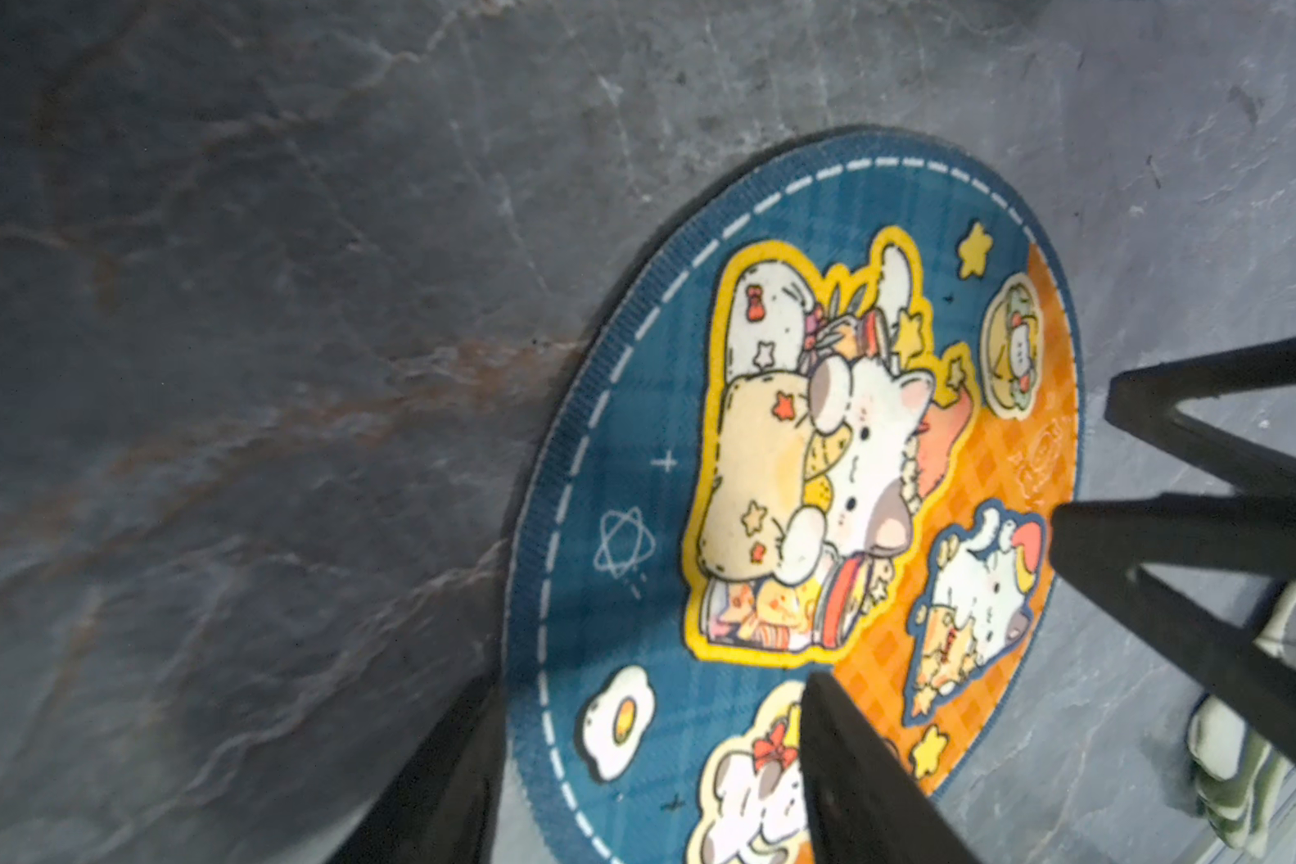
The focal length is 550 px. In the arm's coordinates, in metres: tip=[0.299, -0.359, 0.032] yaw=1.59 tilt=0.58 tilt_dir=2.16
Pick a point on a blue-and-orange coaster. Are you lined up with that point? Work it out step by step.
Blue-and-orange coaster: at (810, 458)
Spot straight below the gripper: (610, 672)
Offset right in the picture ≈ 0.046 m
Offset up in the picture ≈ 0.034 m
Picture right, in the arm's axes = (cos(yaw), sin(yaw)) = (cos(1.59), sin(1.59)) = (-0.019, 1.000)
Picture up, in the arm's axes = (-sin(yaw), cos(yaw)) = (-1.000, -0.019)
Move = offset right × picture right + offset up × picture up = 0.046 × (-0.019, 1.000) + 0.034 × (-1.000, -0.019) = (-0.035, 0.045) m
New position = tip + move = (0.299, -0.359) + (-0.035, 0.045) = (0.264, -0.314) m
Distance to move = √((-0.035)² + 0.045²) = 0.057 m
Lined up (within 0.02 m)? 0.057 ≥ 0.02, so no
